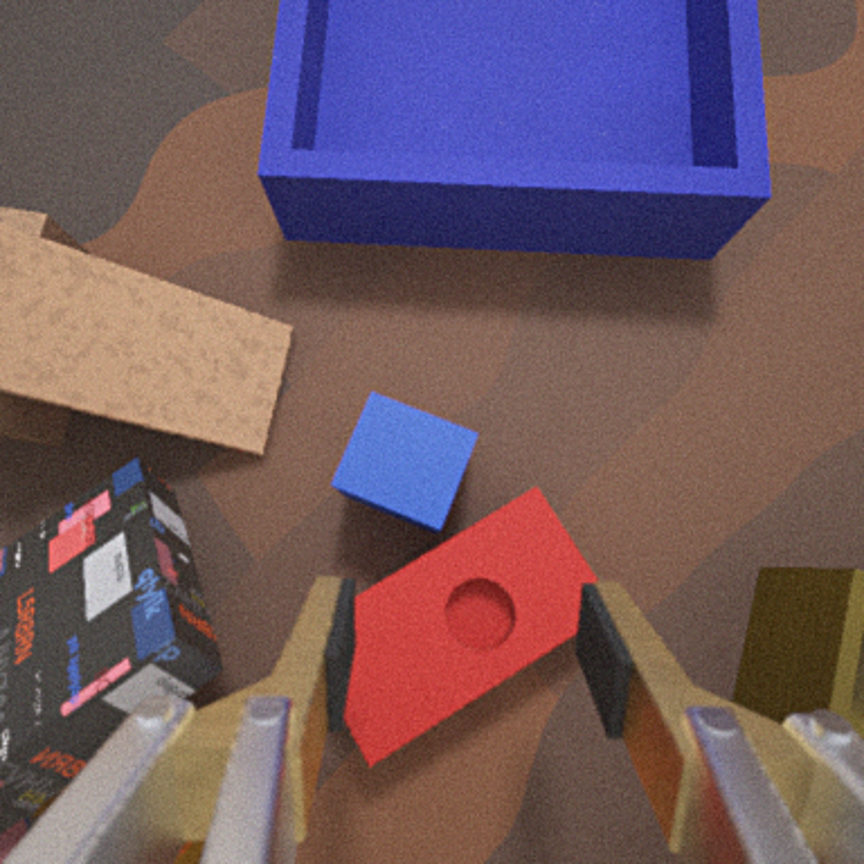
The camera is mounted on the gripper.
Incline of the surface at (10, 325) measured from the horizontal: 30°
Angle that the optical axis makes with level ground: 78°
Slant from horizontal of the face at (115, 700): 51°
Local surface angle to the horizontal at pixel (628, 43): 0°
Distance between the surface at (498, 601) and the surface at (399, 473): 0.047m
